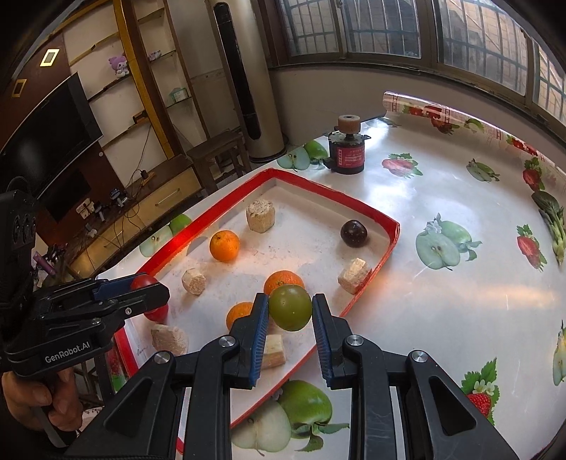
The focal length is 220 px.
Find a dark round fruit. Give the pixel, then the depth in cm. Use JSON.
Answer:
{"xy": [354, 234], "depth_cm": 21.7}

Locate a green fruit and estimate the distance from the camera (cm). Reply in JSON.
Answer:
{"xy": [291, 307], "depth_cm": 11.7}

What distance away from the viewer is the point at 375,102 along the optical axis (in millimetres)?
1126

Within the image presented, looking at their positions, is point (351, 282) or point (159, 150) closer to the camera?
point (351, 282)

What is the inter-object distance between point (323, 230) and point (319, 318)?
16.5 centimetres

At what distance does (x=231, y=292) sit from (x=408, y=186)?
0.929 feet

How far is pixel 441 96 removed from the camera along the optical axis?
29.60 inches

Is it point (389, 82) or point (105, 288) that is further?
point (389, 82)

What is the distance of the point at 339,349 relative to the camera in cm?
7.2

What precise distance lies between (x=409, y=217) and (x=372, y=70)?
4.338ft

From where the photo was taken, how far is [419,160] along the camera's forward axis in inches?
12.91

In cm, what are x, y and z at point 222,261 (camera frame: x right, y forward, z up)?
(-7.7, 24.5, -2.1)

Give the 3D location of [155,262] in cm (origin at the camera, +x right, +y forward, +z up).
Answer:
(-16.5, 23.4, -2.3)

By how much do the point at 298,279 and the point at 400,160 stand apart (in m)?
0.30

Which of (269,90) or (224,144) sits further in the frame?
(269,90)

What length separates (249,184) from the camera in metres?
0.29

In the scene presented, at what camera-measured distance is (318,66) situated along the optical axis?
3.967 feet

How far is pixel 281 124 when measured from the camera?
1.97 metres

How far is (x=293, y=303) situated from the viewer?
117mm
